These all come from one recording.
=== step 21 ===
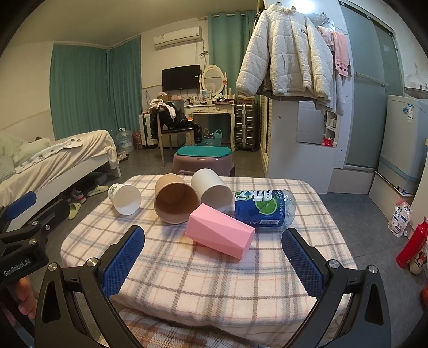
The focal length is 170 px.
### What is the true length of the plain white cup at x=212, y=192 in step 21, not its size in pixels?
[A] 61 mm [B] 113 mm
[B] 113 mm

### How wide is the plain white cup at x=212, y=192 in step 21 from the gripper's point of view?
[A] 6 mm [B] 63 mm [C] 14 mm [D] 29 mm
[B] 63 mm

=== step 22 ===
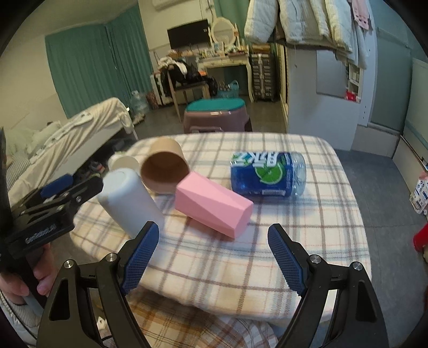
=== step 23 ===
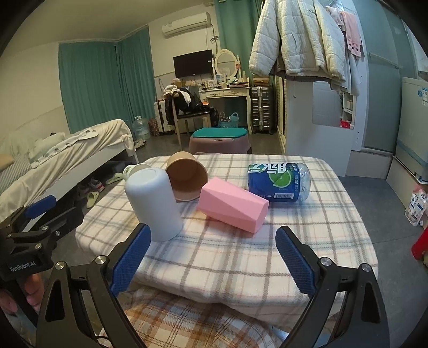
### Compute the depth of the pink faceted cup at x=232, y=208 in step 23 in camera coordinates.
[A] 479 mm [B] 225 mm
[B] 225 mm

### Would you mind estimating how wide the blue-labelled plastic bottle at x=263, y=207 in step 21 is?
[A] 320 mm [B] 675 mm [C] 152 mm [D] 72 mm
[D] 72 mm

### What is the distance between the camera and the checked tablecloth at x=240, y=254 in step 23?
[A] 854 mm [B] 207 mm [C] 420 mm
[B] 207 mm

